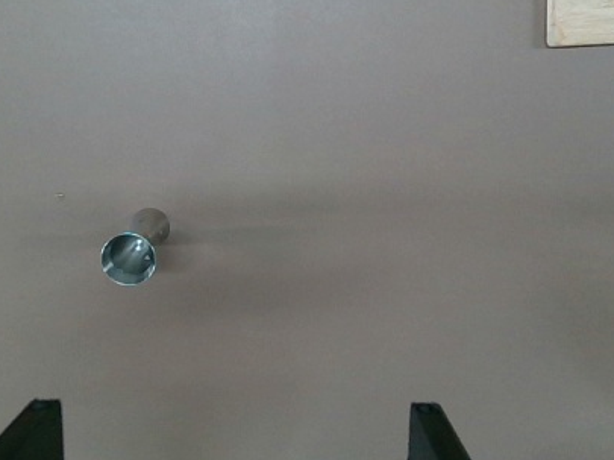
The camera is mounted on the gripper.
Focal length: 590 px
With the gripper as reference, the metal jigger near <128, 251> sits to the left.
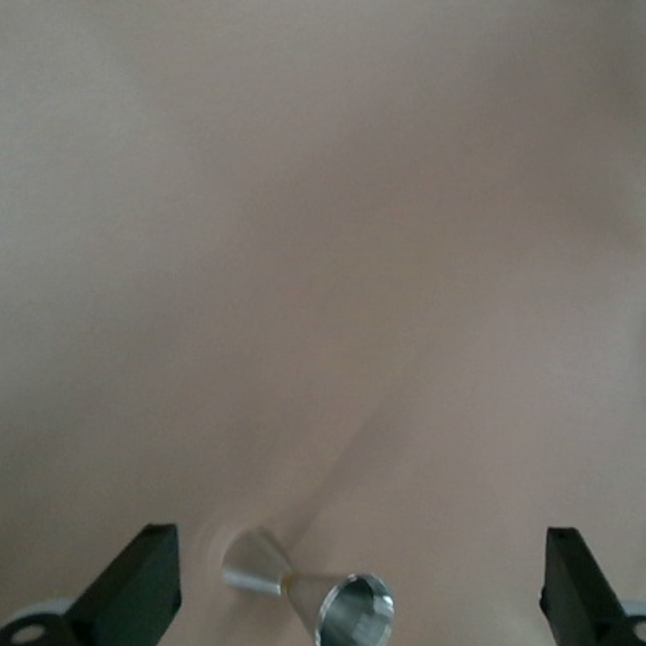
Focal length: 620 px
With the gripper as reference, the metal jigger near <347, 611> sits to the left.
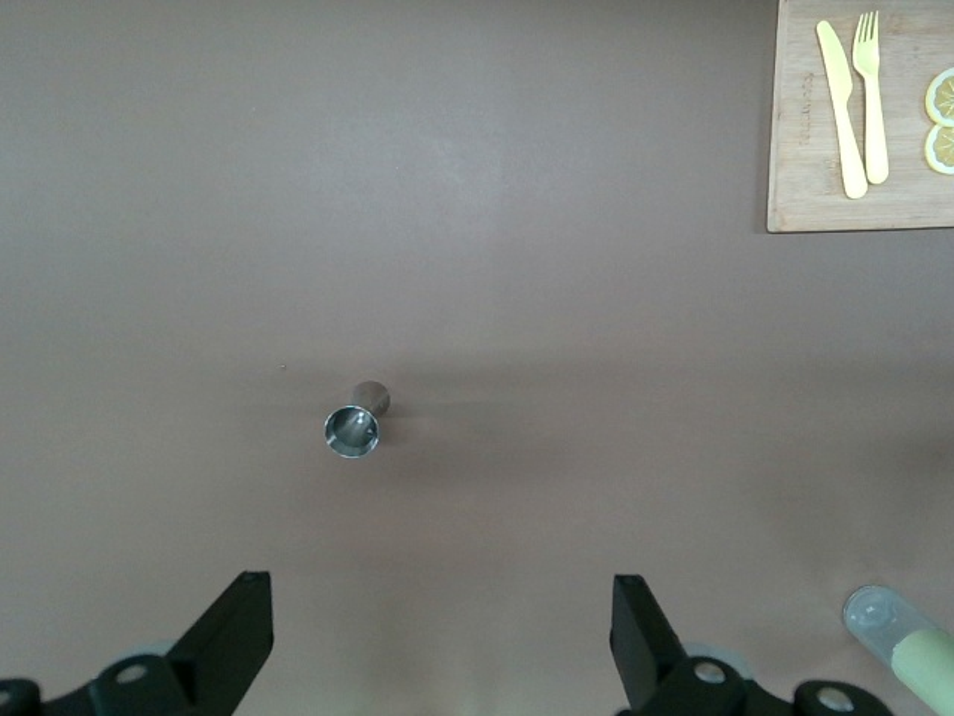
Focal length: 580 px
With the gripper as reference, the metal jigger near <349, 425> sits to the left.
